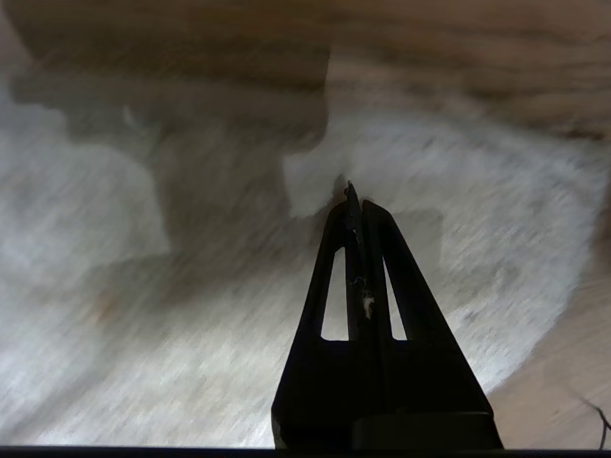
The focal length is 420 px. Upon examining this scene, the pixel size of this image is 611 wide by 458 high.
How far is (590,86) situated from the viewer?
0.567 feet

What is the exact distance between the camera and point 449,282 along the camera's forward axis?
0.602 feet

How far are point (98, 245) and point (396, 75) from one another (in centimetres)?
10.0

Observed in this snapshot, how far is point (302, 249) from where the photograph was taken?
141mm

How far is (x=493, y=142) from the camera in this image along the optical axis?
16.2cm

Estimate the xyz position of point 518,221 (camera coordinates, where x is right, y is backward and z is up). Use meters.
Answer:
(0.099, -0.187, 0.003)

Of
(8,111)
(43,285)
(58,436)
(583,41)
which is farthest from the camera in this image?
(583,41)

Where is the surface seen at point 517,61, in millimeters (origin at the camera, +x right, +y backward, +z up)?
(79, -150, 62)

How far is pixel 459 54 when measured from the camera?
5.40 inches

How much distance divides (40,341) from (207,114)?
0.075 meters

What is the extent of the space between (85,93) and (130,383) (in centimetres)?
9.1

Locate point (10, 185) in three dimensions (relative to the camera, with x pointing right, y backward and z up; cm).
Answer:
(-6.4, -9.2, 0.9)

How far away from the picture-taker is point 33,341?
110 millimetres

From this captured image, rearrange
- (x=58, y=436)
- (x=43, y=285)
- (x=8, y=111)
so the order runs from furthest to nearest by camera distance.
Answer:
(x=58, y=436)
(x=43, y=285)
(x=8, y=111)

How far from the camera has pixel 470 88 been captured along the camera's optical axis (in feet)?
0.477

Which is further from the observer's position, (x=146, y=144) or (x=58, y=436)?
(x=58, y=436)

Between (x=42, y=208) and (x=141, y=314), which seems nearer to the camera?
(x=42, y=208)

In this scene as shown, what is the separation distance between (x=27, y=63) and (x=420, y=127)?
111mm

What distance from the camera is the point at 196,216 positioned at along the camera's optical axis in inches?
4.65

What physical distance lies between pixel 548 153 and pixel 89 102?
0.586 feet

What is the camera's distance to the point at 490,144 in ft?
0.528

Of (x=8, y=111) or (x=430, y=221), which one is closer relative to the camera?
(x=8, y=111)
